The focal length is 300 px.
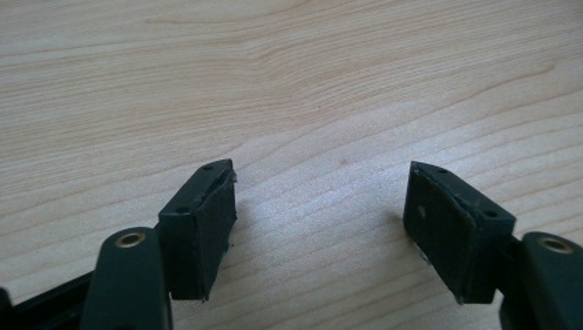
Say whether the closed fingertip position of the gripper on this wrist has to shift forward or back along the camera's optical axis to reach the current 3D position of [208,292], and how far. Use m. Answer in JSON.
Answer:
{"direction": "back", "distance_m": 0.043}

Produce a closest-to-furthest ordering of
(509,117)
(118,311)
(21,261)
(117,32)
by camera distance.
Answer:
(118,311)
(21,261)
(509,117)
(117,32)

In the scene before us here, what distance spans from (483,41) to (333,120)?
99 millimetres

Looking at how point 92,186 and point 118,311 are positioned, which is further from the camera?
point 92,186

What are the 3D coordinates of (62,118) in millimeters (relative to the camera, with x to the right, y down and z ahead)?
(-102, -21, 132)

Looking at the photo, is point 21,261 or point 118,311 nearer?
point 118,311

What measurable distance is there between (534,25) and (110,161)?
22.8 cm

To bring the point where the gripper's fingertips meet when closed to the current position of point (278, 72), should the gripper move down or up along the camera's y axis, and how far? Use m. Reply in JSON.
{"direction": "up", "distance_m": 0.053}

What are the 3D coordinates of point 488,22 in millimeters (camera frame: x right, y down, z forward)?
(111, -80, 166)

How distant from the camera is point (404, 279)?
0.103 metres

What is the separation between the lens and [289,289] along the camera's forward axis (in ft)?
0.332

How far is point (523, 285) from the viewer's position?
54 mm

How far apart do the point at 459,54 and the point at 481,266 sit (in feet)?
0.421

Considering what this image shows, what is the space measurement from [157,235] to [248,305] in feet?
0.160

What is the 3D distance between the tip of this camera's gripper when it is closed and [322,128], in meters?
0.030

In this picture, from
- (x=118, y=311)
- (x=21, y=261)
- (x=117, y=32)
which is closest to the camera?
(x=118, y=311)

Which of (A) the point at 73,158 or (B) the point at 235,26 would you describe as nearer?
(A) the point at 73,158

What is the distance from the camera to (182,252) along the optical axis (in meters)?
0.066

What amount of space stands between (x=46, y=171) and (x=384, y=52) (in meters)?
0.163

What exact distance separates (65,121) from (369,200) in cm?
13.6

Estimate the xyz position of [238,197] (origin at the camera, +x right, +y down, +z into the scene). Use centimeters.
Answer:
(-2.1, 1.2, 11.6)

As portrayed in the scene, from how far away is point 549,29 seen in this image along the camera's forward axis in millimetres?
164

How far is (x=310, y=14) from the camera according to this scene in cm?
16.8

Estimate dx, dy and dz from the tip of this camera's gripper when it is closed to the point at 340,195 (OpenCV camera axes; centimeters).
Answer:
(0.9, 0.5, 0.3)

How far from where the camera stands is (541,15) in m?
0.169

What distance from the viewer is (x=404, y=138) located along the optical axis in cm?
12.9

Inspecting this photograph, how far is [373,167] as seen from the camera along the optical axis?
0.123 metres
